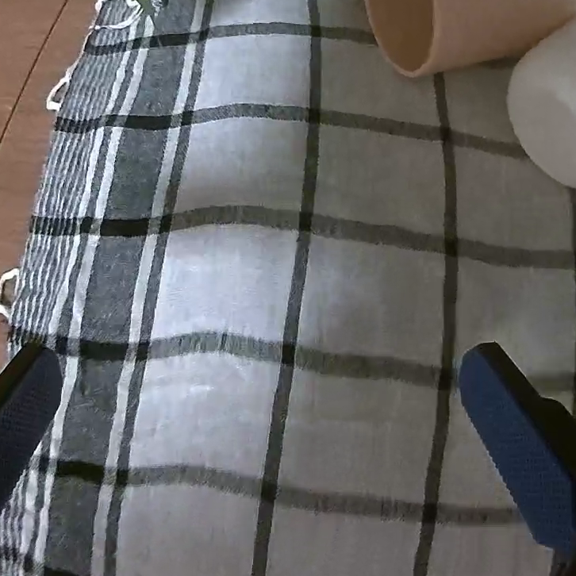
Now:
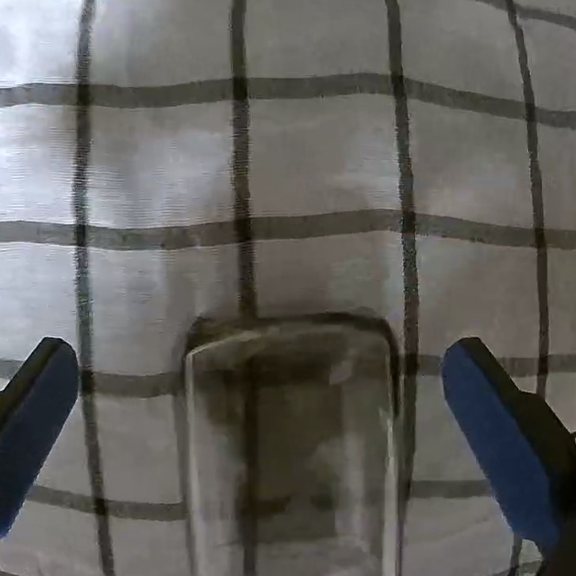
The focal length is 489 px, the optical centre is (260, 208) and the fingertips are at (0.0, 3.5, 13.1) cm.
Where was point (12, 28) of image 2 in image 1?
[362, 286]
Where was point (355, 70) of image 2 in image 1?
out of view
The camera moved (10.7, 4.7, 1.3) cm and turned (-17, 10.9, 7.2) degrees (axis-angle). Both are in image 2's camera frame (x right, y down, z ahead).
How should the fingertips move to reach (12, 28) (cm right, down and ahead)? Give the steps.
In image 1: (362, 286)
Lens distortion: too large to triangulate
Estimated depth ≈ 17.6 cm
Right of the camera ≈ -10.4 cm
Down from the camera ≈ -7.6 cm
Offset = (right, down, depth) - fingertips = (-10.4, -7.6, 17.6) - (0.0, 3.5, 13.1) = (-10.4, -11.1, 4.5) cm
Between the fingers? no
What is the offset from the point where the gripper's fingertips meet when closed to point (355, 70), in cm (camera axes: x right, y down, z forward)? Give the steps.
In image 1: out of view, so can't triangulate
Estimated depth ≈ 17.9 cm
Right of the camera ≈ 3.7 cm
Down from the camera ≈ -5.3 cm
Offset = (right, down, depth) - fingertips = (3.7, -5.3, 17.9) - (0.0, 3.5, 13.1) = (3.7, -8.8, 4.8) cm
Between the fingers? no
